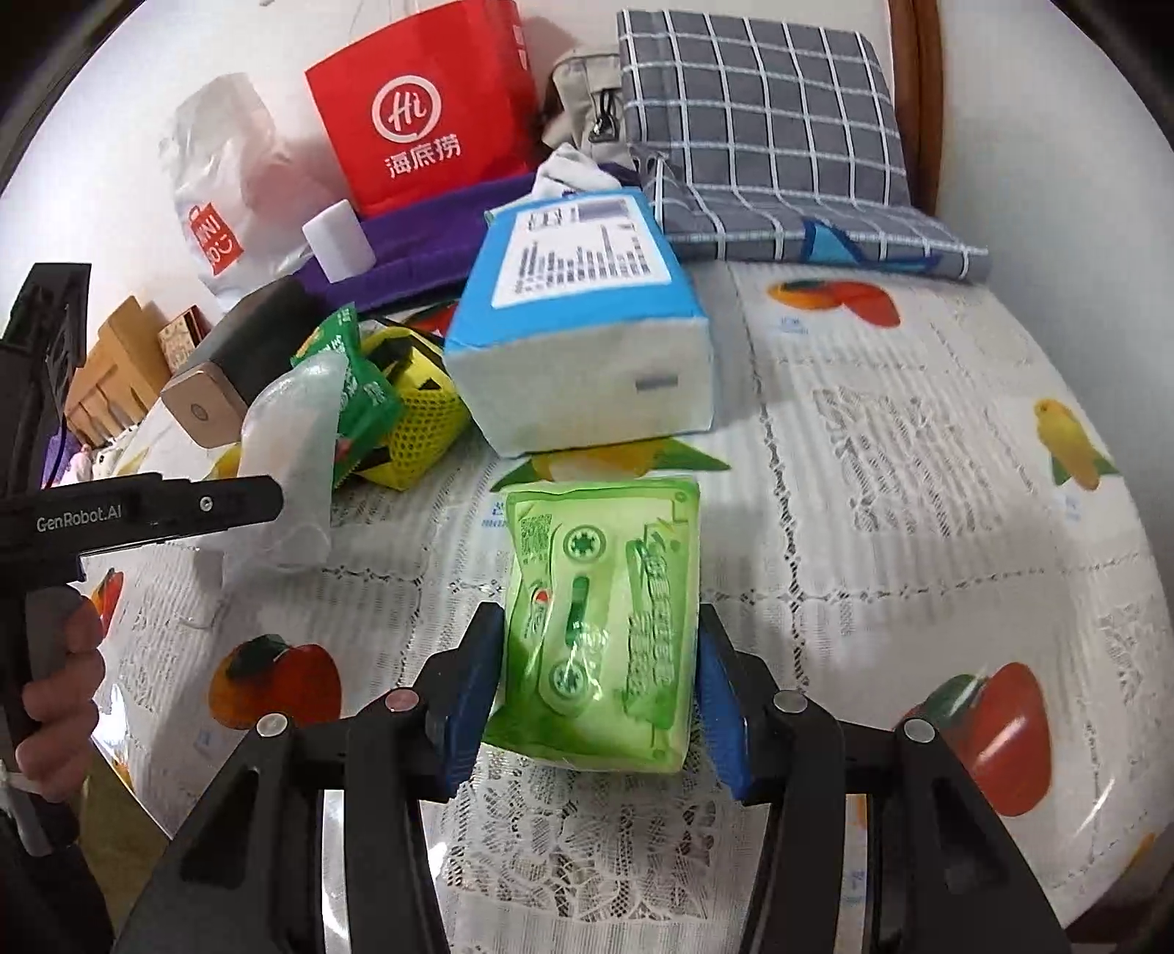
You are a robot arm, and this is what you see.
Query: width of the green packet at (601, 601)?
Result: 4.5 cm.
